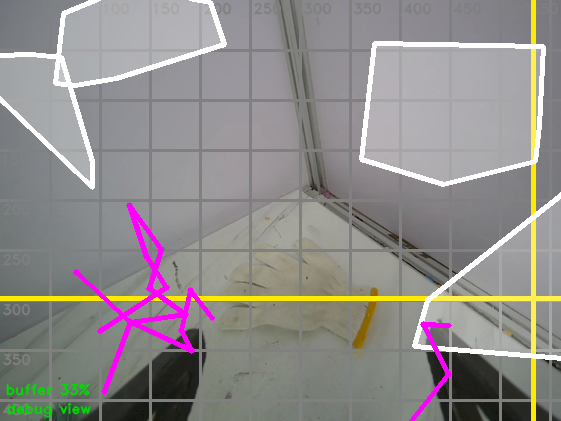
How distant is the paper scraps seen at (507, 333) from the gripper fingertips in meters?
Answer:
0.261 metres
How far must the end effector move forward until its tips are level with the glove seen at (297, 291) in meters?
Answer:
0.169 metres
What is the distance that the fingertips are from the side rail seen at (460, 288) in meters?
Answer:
0.273 metres
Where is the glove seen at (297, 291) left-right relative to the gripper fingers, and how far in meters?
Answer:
0.018 metres left
